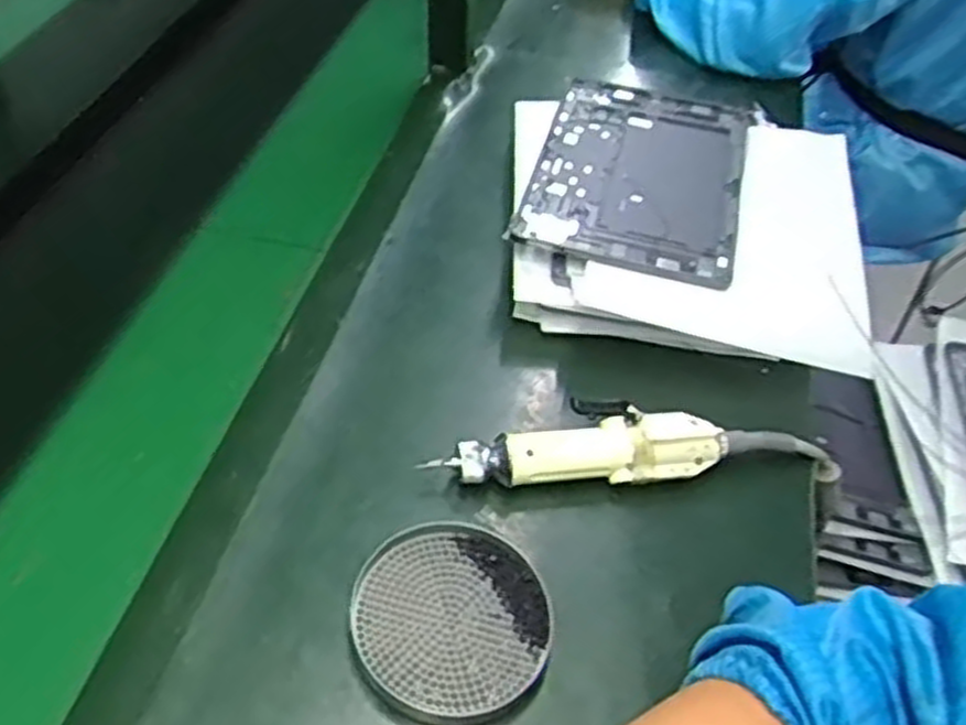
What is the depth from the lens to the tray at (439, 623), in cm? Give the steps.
Edge pixels: (450, 521), (450, 724)
Physical size across the view: about 12.1 cm
Apparent size = 724 - 521 = 203 px
Focal length: about 870 px
Depth = focal length * physical size / apparent size = 870 * 12.1 / 203 = 51.9 cm
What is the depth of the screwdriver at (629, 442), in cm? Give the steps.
Edge pixels: (417, 466), (835, 461)
Physical size across the view: about 28.1 cm
Apparent size = sqrt((835 - 417)^2 + (466 - 461)^2) = 418 px
Depth = focal length * physical size / apparent size = 870 * 28.1 / 418 = 58.5 cm
